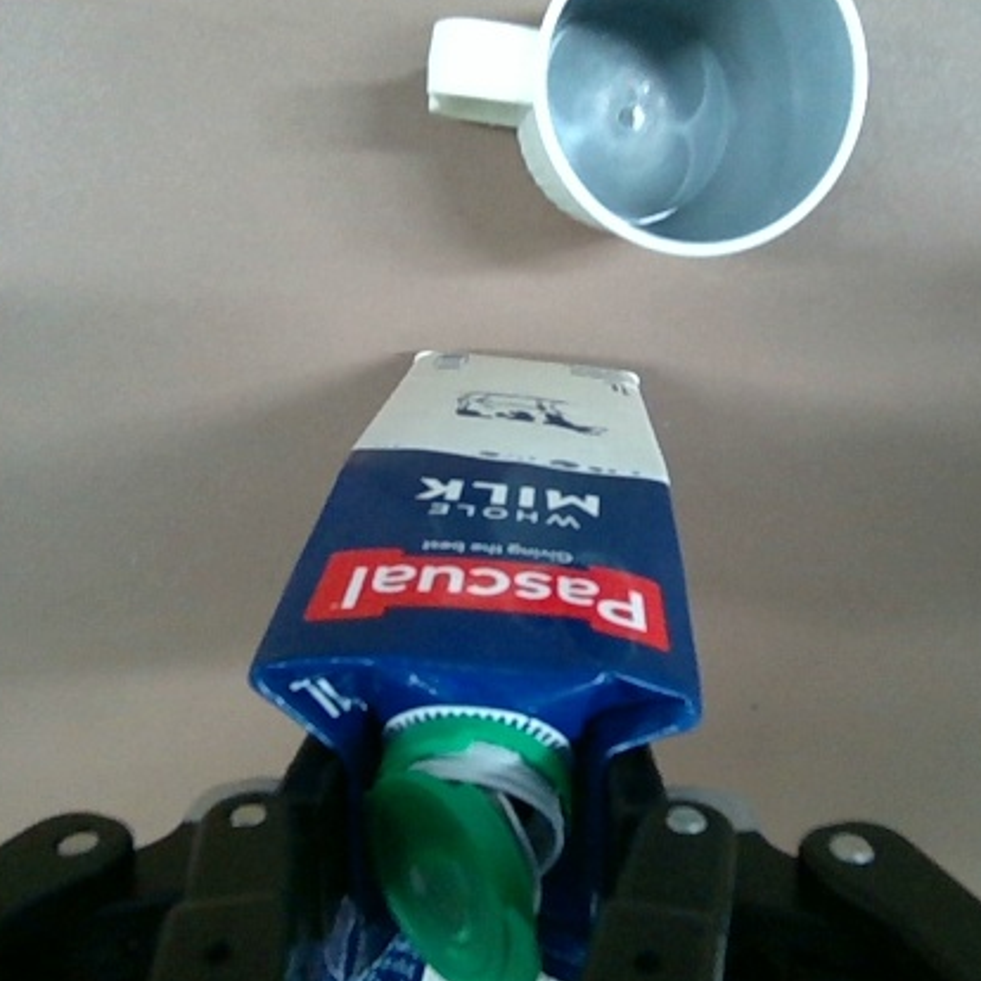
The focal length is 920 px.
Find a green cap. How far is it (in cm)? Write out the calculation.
Location: (456, 875)
Edge pixels: (371, 831), (532, 860)
Span in pixels = √((532 − 371)² + (860 − 831)²) = 164 px
Actual span ≈ 2.4 cm
Depth = focal length × actual span ÷ span in pixels = 920 × 2.4 ÷ 164 = 13.5 cm
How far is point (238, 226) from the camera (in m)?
0.307
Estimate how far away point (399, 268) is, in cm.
31.5
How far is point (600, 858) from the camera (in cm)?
13.2
